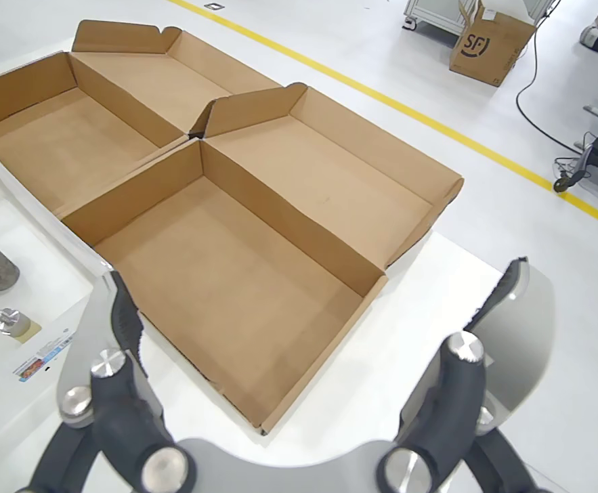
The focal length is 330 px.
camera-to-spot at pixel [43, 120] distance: 53 centimeters
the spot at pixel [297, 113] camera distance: 59 centimeters
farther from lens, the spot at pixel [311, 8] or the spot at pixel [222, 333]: The spot at pixel [311, 8]
